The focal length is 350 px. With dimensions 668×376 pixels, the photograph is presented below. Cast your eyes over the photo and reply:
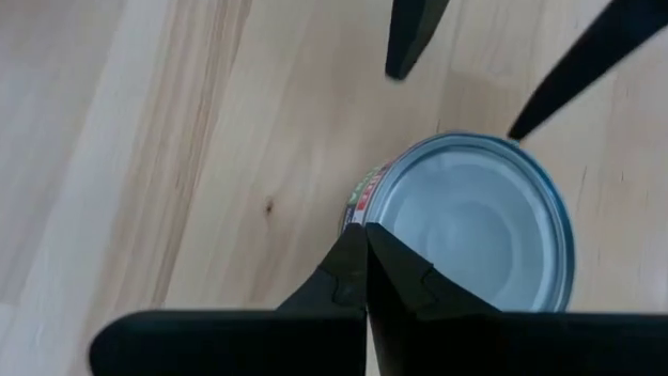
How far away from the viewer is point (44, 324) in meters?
0.119

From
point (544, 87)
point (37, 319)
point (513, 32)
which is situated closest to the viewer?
point (544, 87)

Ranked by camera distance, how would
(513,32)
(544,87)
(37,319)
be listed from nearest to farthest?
(544,87) → (37,319) → (513,32)

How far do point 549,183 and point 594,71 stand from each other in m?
0.059

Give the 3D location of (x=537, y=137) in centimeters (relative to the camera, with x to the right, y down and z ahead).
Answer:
(9.9, -2.5, 17.1)

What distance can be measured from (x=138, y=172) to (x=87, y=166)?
18 millimetres

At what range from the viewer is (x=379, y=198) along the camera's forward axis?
115 millimetres

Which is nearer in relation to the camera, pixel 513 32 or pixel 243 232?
pixel 243 232

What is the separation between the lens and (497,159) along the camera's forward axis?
12.4cm

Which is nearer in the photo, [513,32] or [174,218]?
[174,218]

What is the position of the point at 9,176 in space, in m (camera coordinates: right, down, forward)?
(-0.115, -0.004, 0.121)

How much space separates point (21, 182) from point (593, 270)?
245 millimetres

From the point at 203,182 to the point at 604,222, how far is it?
0.191m

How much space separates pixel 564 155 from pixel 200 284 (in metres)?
0.178

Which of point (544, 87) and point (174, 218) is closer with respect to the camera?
point (544, 87)

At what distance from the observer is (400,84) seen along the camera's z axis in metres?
0.158

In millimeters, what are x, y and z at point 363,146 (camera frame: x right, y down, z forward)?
(13, -18, 151)

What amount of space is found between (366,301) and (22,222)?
0.128m

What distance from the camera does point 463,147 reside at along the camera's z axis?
122mm

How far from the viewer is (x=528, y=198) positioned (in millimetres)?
126

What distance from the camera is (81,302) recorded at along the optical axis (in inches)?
4.81

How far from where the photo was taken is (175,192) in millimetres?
133

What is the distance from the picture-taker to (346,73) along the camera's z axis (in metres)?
0.153
